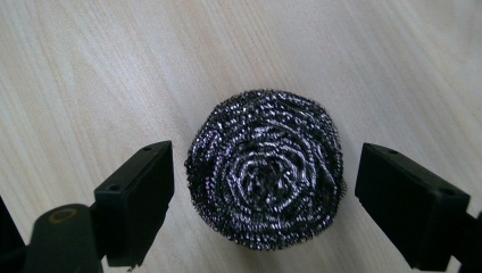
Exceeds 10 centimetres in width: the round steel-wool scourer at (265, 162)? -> No.
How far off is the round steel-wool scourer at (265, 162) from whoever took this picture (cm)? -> 8.2
